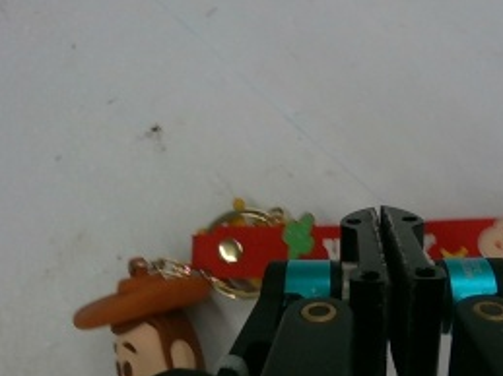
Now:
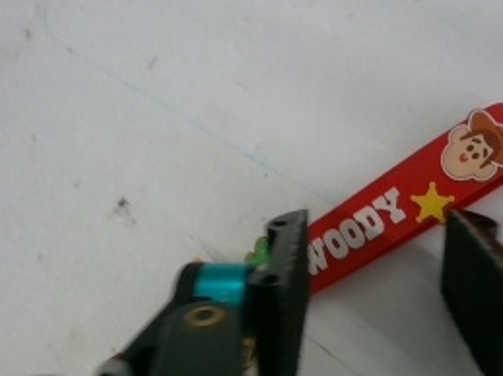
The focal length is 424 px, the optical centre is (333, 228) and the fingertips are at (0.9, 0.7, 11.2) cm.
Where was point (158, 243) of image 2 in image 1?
[184, 172]
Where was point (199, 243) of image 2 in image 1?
[224, 182]
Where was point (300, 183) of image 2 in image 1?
[329, 152]
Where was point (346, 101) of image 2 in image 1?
[384, 96]
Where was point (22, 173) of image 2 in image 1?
[54, 76]
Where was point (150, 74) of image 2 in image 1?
[207, 21]
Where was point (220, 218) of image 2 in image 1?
[249, 165]
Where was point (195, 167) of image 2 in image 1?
[234, 115]
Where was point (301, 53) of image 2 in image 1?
[353, 44]
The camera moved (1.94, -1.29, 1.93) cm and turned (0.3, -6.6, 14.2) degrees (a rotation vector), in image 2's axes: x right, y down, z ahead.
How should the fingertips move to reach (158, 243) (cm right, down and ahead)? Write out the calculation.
Same point in image 1: (184, 172)
Lens distortion: small
Corrected for the turn = (184, 172) rotated by (-0.3, 6.6, -14.2) degrees = (228, 207)
Shift in x = 228 - 158 = 70 px
Pixels from centre = 228 - 333 = -105 px
Depth = (focal length · move right - pixels from centre · move ahead) / shift = (424 · 1.94 - (-105) · 1.93) / 70 = (822.56 - (-202.65)) / 70 = 1025.21 / 70 = 14.6 cm
Right of the camera = (x - centre x) · depth / focal length = (158 - 333) · 14.6 / 424 = -6.0 cm
Down from the camera = (y - centre y) · depth / focal length = (243 - 228) · 14.6 / 424 = 0.5 cm
From the fingertips = (right, down, depth) - fingertips = (-6.0, 0.5, 14.6) - (0.9, 0.7, 11.2) = (-6.9, -0.2, 3.4) cm
Between the fingers? no
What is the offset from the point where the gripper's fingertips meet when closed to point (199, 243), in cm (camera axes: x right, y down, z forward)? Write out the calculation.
Same point in image 1: (224, 182)
Lens distortion: small
Corrected for the turn = (224, 182) rotated by (-0.3, 6.6, -14.2) degrees = (267, 207)
Shift in x = 267 - 199 = 68 px
Pixels from centre = 267 - 333 = -66 px
Depth = (focal length · move right - pixels from centre · move ahead) / shift = (424 · 1.94 - (-66) · 1.93) / 68 = (822.56 - (-127.38)) / 68 = 949.94 / 68 = 14.0 cm
Right of the camera = (x - centre x) · depth / focal length = (199 - 333) · 14.0 / 424 = -4.4 cm
Down from the camera = (y - centre y) · depth / focal length = (243 - 228) · 14.0 / 424 = 0.5 cm
From the fingertips = (right, down, depth) - fingertips = (-4.4, 0.5, 14.0) - (0.9, 0.7, 11.2) = (-5.3, -0.2, 2.8) cm
Between the fingers? no
